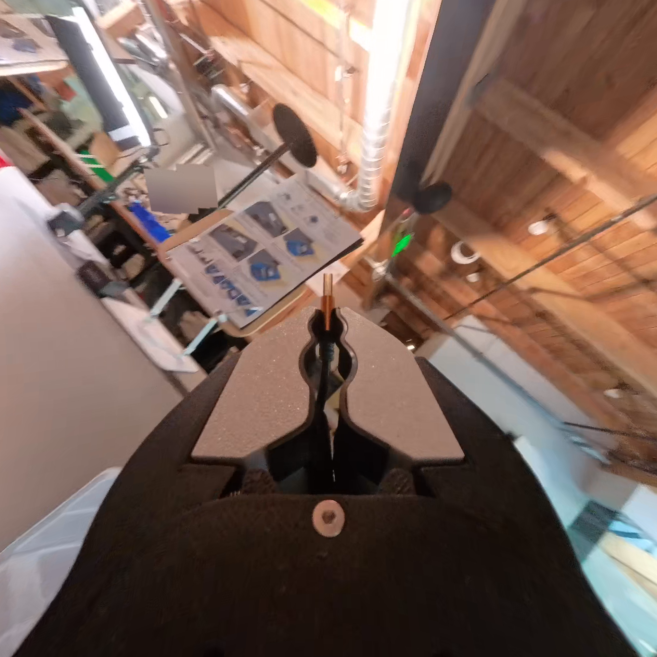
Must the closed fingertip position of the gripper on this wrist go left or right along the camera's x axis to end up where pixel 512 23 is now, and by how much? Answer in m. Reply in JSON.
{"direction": "right", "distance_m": 1.177}

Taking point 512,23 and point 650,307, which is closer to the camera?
point 512,23

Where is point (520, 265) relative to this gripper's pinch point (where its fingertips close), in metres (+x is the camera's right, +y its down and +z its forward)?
(2.132, -0.695, 2.908)

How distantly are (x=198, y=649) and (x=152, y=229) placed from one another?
8.938 ft

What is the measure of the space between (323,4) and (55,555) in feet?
11.53

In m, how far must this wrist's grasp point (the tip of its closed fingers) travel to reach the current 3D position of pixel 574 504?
6.27

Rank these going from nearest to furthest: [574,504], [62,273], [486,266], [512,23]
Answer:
[62,273] → [512,23] → [486,266] → [574,504]

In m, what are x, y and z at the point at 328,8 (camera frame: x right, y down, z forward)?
(-0.001, -2.635, 2.269)

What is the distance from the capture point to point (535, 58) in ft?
6.16

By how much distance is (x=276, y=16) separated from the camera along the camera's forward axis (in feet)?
10.56

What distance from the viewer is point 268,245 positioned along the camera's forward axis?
28.27 inches

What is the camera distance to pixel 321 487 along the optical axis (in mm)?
84

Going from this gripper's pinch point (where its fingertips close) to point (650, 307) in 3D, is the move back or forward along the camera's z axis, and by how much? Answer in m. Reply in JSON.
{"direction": "forward", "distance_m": 2.398}

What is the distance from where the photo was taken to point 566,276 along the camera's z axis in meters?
2.94

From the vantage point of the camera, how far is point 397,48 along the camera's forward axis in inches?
68.29

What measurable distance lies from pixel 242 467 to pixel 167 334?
0.78 meters

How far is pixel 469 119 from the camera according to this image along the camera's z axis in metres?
2.49

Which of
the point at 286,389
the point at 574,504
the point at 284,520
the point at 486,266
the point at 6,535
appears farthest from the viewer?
the point at 574,504

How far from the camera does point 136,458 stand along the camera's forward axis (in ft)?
0.21

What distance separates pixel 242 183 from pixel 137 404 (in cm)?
172.9

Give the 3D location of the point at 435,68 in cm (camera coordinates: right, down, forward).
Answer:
(56.0, -136.3, 144.4)

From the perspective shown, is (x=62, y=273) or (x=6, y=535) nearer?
(x=6, y=535)

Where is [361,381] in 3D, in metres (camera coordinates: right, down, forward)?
(0.010, 0.016, 0.085)

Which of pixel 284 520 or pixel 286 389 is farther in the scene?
pixel 286 389

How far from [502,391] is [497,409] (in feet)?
1.05

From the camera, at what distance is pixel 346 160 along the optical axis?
3.88 m

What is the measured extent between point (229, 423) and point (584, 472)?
20.742 ft
